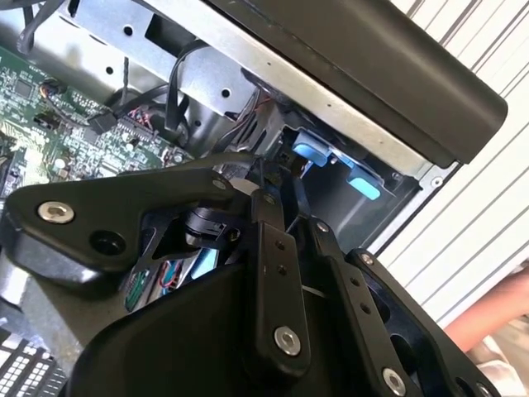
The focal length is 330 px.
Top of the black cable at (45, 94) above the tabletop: 0.029 m
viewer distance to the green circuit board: 0.281 m
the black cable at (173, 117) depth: 0.203 m
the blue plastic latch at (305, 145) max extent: 0.016 m
